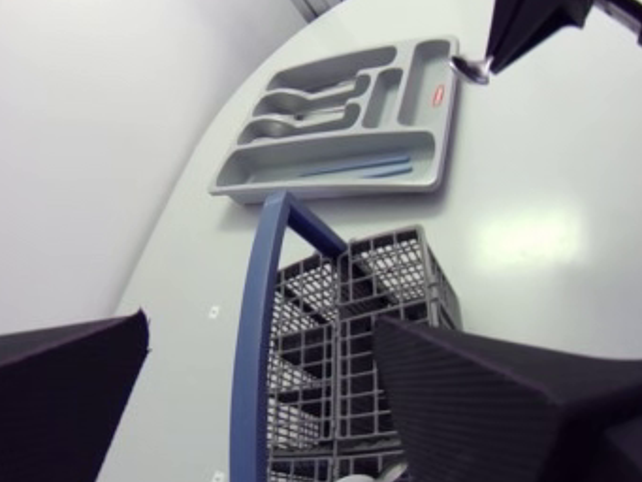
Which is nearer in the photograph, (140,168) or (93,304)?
(93,304)

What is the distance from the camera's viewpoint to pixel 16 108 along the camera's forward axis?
0.56m

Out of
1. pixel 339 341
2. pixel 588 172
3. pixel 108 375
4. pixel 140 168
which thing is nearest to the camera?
pixel 108 375

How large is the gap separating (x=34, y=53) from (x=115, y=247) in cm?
40.0

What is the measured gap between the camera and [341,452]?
25.2 centimetres

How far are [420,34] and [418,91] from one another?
0.17 metres

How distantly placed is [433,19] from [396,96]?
222mm

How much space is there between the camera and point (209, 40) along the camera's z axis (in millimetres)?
960

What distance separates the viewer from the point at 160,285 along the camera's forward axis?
0.67 meters

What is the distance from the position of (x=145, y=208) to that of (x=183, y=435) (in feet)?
1.58

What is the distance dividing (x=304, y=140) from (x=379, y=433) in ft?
1.42

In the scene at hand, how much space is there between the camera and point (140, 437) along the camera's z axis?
0.51m

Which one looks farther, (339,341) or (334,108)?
(334,108)

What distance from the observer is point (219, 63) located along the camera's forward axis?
3.232ft

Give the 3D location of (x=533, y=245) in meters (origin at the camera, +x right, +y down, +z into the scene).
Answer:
(0.209, 0.007, 0.382)

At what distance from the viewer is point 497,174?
0.45 meters

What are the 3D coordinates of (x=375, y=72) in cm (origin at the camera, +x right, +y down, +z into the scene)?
(8.5, -24.7, 59.4)

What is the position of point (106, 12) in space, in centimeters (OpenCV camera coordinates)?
(-43.6, -47.5, 71.1)

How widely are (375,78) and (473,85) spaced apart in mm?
143

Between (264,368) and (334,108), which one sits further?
(334,108)

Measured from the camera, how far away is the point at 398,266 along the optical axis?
308 mm

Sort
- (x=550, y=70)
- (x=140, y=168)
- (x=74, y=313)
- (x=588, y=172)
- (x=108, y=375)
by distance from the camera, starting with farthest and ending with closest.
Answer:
(x=140, y=168) > (x=74, y=313) > (x=550, y=70) > (x=588, y=172) > (x=108, y=375)

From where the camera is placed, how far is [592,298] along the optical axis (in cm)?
32.3
